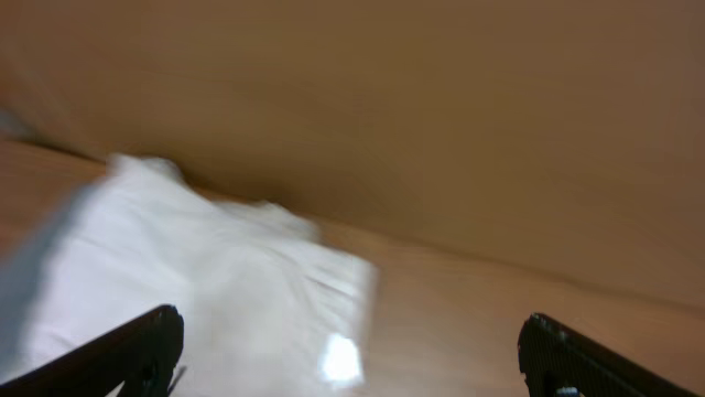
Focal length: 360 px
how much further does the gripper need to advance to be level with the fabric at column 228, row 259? 21 cm along the approach axis.
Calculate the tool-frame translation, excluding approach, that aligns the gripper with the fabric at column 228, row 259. It's 12 cm left and 13 cm down.
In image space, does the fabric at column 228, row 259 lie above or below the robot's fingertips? In the image, the fabric at column 228, row 259 is above the robot's fingertips.
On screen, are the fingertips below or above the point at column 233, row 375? In the photo, the fingertips are above the point at column 233, row 375.
